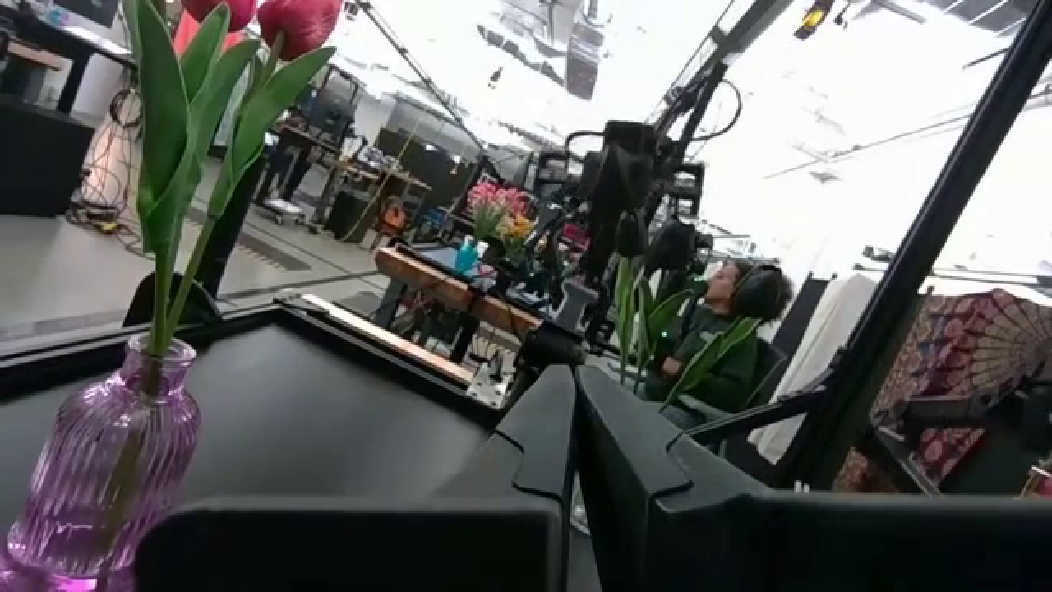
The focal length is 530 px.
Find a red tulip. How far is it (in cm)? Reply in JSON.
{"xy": [308, 27], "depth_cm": 26.8}
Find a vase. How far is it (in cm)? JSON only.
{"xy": [119, 449], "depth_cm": 24.1}
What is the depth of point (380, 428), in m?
0.561
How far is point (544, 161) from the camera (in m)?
0.601
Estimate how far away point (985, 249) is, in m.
3.604
